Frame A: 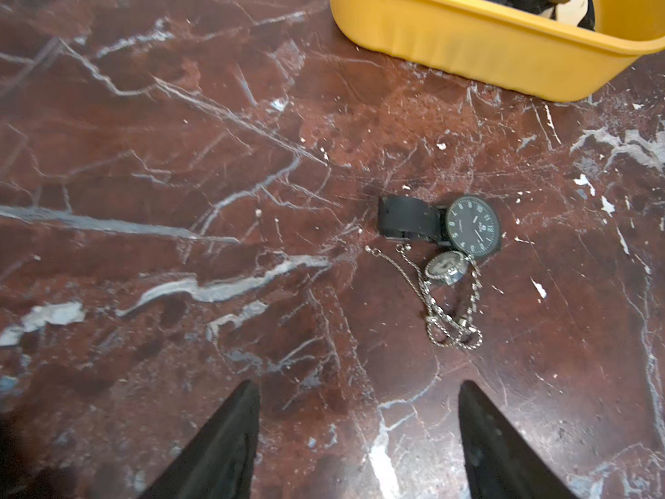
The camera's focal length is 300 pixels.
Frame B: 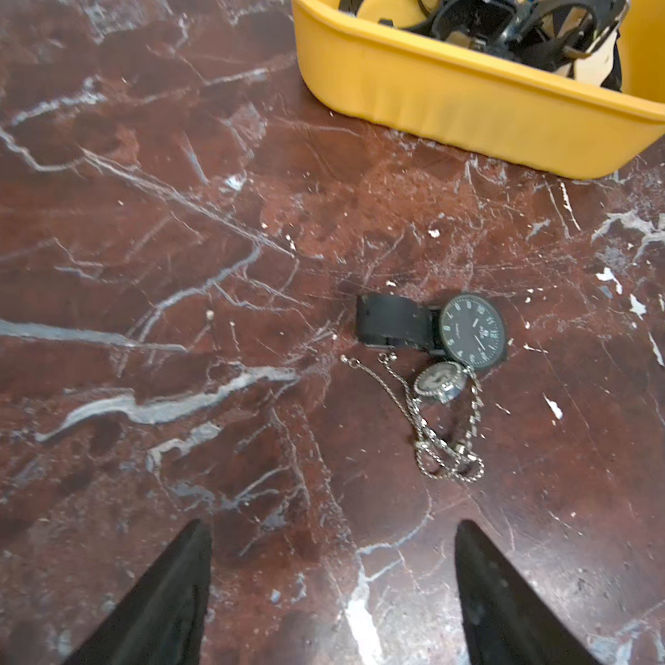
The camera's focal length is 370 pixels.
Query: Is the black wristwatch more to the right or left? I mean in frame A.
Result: right
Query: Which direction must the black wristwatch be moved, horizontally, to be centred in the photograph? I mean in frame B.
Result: left
